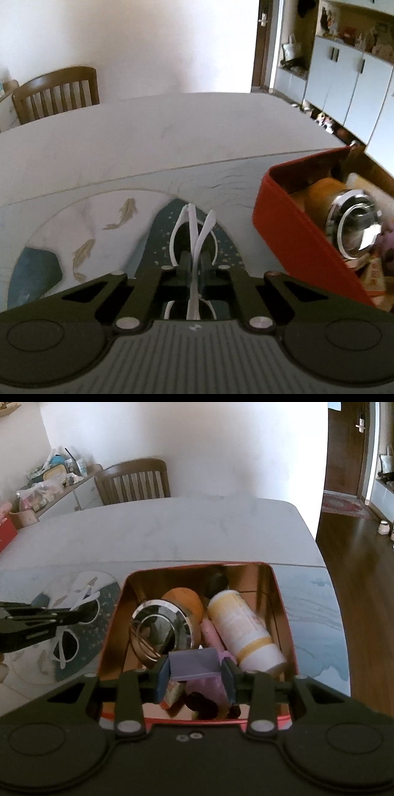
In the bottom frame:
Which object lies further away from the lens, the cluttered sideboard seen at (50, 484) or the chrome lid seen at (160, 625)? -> the cluttered sideboard
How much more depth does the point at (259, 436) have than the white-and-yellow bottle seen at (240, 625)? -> 66.3 centimeters
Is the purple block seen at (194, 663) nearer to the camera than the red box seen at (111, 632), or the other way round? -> the purple block
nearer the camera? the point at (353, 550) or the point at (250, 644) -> the point at (250, 644)
